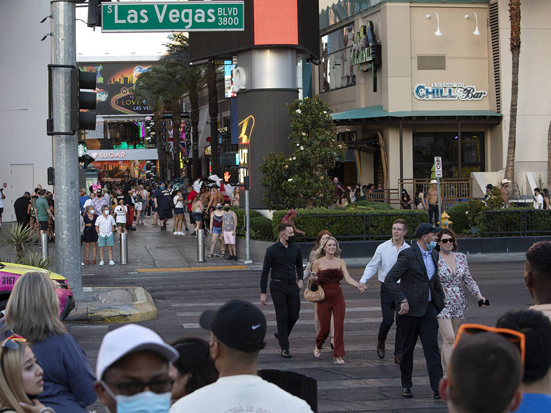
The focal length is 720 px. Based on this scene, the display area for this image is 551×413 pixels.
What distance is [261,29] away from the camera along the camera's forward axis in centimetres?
2576

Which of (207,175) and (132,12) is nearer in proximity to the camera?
(132,12)

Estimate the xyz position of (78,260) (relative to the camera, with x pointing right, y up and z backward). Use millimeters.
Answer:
(-3673, -1005, -13345)

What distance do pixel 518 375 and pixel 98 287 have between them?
1443 cm

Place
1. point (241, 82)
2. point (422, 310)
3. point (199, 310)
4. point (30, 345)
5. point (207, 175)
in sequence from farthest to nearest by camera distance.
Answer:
point (207, 175) → point (241, 82) → point (199, 310) → point (422, 310) → point (30, 345)

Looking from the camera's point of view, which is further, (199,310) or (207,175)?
(207,175)

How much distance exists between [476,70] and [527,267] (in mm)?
33028

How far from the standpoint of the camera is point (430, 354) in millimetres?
7827

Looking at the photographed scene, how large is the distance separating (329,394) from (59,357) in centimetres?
426

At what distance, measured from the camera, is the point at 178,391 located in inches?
154

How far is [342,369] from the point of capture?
901 centimetres

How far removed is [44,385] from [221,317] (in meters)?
1.86

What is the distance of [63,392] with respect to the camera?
430 cm

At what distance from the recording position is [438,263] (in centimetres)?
826

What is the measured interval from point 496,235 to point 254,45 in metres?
10.7

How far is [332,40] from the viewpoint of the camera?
133ft

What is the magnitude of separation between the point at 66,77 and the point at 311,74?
31.3 m

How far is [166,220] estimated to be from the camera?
32.6 metres

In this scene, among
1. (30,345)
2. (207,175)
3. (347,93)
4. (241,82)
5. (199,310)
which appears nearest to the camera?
(30,345)

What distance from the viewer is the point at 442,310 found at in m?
8.11

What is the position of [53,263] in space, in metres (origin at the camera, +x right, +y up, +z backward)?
(-5.77, -1.48, -18.64)

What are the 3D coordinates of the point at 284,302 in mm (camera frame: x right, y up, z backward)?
(129, -1341, -10001)

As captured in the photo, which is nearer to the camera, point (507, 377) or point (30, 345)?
point (507, 377)
